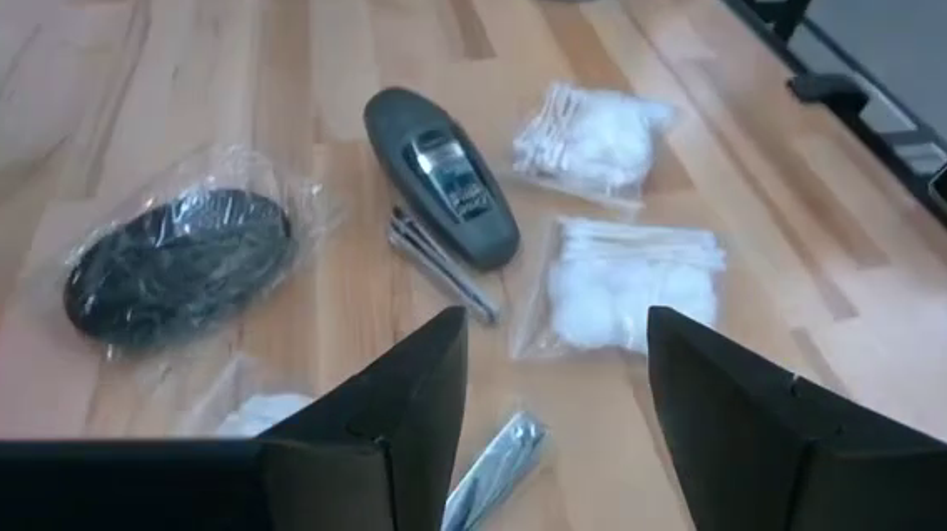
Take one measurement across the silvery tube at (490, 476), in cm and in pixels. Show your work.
True span: about 1.8 cm
Endpoints: (473, 462), (509, 493)
Span in the image = sqrt((509 - 473)^2 + (493 - 462)^2) = 48 px
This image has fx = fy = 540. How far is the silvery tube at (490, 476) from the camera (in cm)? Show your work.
Distance = focal length * true span / span in the image = 540 * 1.8 / 48 = 20.2 cm
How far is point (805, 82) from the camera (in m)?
0.409
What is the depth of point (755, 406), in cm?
6.8
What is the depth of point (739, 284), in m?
0.282
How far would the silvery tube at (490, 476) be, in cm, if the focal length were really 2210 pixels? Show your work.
Distance = focal length * true span / span in the image = 2210 * 1.8 / 48 = 82.9 cm
